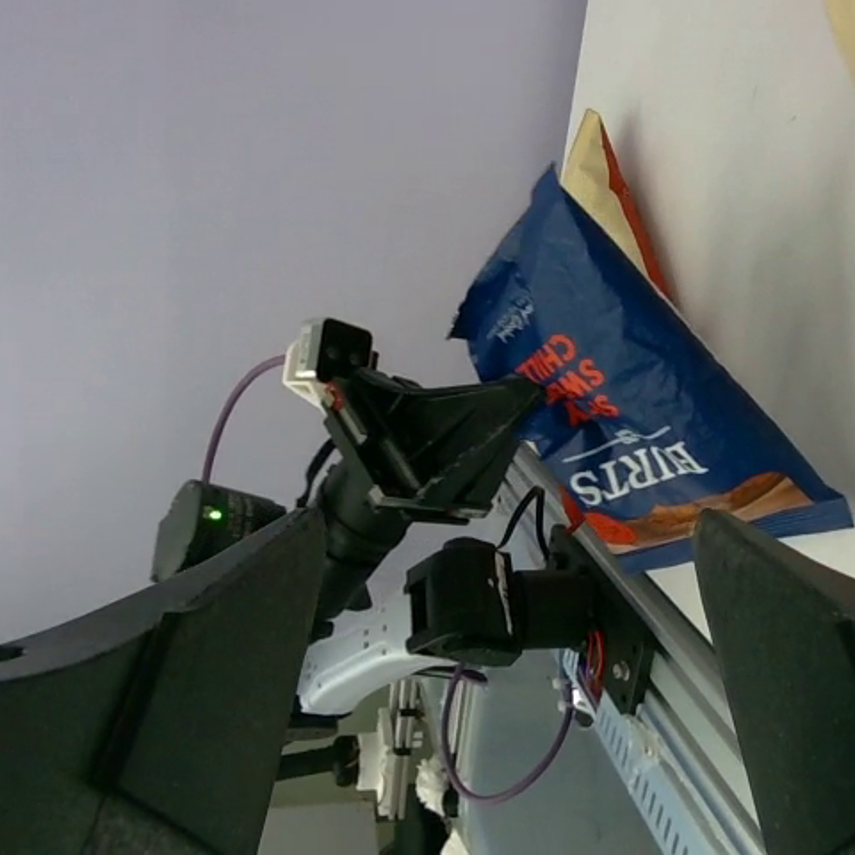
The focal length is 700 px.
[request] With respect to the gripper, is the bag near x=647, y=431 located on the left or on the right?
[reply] Right.
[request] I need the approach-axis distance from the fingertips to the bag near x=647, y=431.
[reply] About 4.7 inches.
